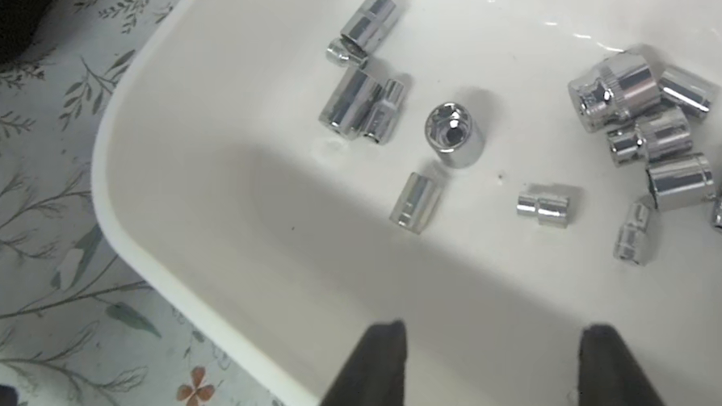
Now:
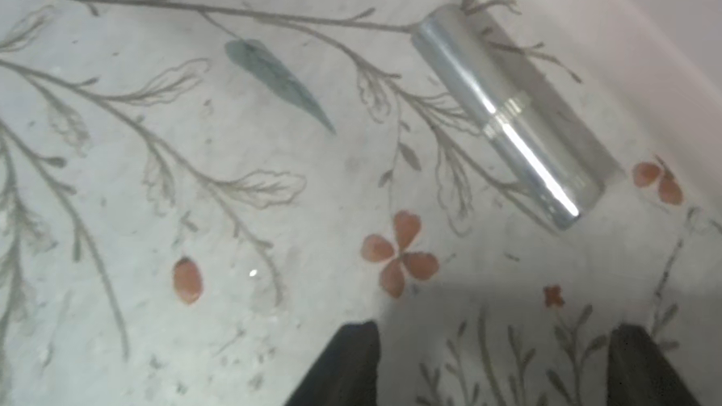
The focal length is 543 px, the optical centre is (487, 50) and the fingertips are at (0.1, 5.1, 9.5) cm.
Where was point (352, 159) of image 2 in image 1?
[170, 348]
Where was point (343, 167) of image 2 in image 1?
[165, 354]
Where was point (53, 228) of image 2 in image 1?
out of view
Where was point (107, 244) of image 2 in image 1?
out of view
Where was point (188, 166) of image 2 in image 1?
[89, 382]
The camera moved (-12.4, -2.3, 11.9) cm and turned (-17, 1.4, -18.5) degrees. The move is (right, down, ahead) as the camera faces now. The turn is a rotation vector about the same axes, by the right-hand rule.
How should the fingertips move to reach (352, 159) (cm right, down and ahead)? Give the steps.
Match in image 1: (170, 348)
Lens distortion: small
Corrected for the turn = (170, 348) rotated by (17, -1.4, 18.5) degrees = (130, 63)
Shift in x = 130 - 352 = -222 px
Pixels from centre = 130 - 487 = -357 px
Depth = (focal length * move right - pixels from centre * move ahead) / shift = (543 * (-12.4) - (-357) * 11.9) / (-222) = (-6733.2 - (-4248.3)) / (-222) = -2484.9 / (-222) = 11.2 cm
Right of the camera = (x - centre x) * depth / focal length = (352 - 487) * 11.2 / 543 = -2.8 cm
Down from the camera = (y - centre y) * depth / focal length = (159 - 50) * 11.2 / 543 = 2.2 cm
Offset = (right, down, depth) - fingertips = (-2.8, 2.2, 11.2) - (0.1, 5.1, 9.5) = (-2.9, -2.9, 1.7) cm
Is that point where the fingertips would close? no
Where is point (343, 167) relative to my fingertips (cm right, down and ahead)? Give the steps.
Match in image 1: (165, 354)
Lens distortion: small
Corrected for the turn = (165, 354) rotated by (17, -1.4, 18.5) degrees = (125, 66)
Shift in x = 125 - 343 = -218 px
Pixels from centre = 125 - 487 = -362 px
Depth = (focal length * move right - pixels from centre * move ahead) / shift = (543 * (-12.4) - (-362) * 11.9) / (-218) = (-6733.2 - (-4307.8)) / (-218) = -2425.4 / (-218) = 11.1 cm
Right of the camera: about -2.9 cm
Down from the camera: about 2.2 cm
Offset = (right, down, depth) - fingertips = (-2.9, 2.2, 11.1) - (0.1, 5.1, 9.5) = (-3.0, -2.9, 1.6) cm
Is that point where the fingertips would close? no
